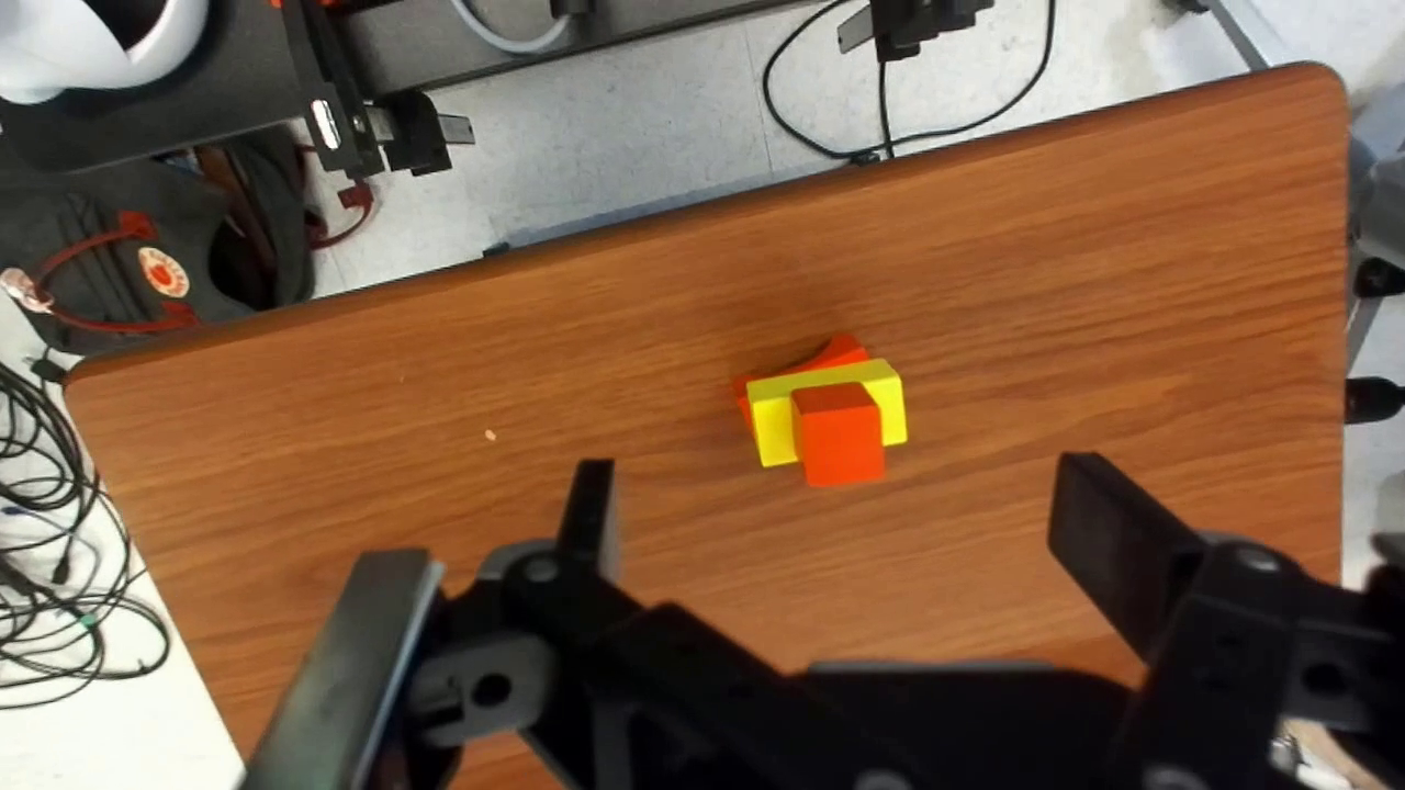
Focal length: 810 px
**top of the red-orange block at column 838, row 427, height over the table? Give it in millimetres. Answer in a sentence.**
It reaches 82 mm.

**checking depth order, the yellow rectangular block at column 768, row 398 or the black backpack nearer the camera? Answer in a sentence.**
The yellow rectangular block is closer to the camera.

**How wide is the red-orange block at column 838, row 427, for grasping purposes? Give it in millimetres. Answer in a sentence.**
I'd put it at 32 mm.

